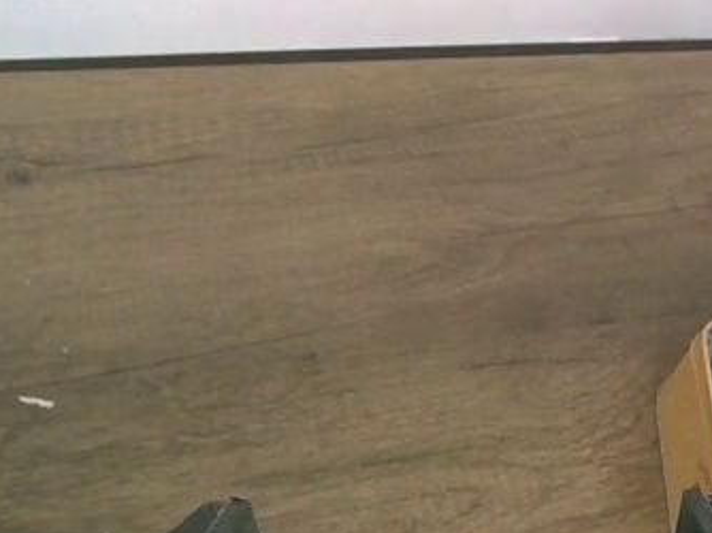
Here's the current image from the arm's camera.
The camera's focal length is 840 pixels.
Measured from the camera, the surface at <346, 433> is 39.6 cm away.
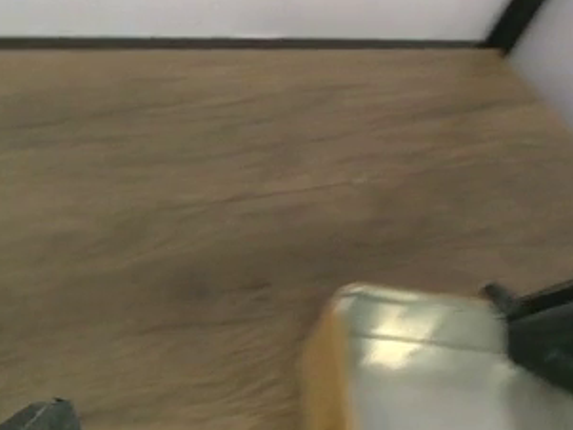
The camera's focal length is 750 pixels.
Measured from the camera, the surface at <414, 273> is 55.2 cm away.
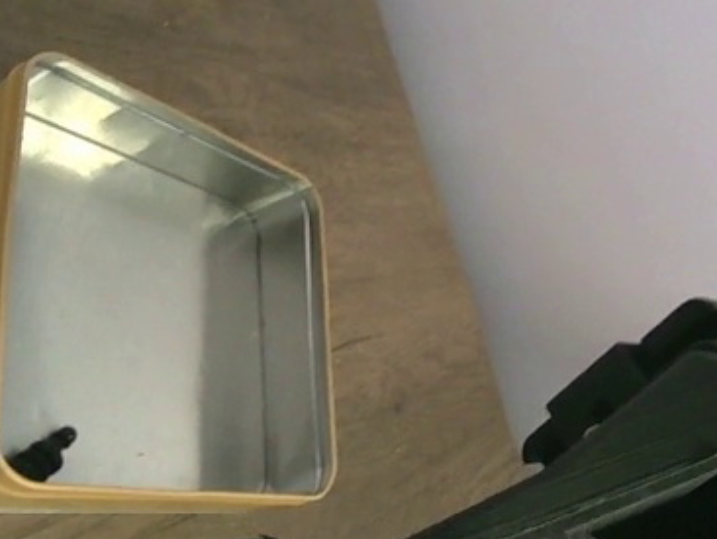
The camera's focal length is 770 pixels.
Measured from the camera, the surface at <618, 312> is 68.1 cm away.
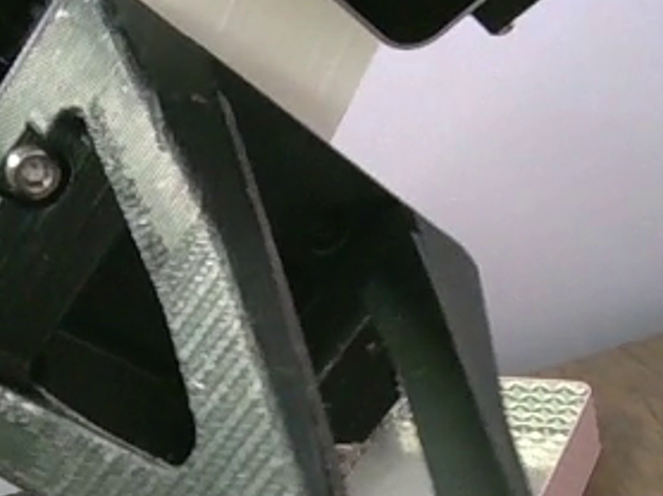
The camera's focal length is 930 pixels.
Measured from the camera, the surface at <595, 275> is 85.6 cm away.
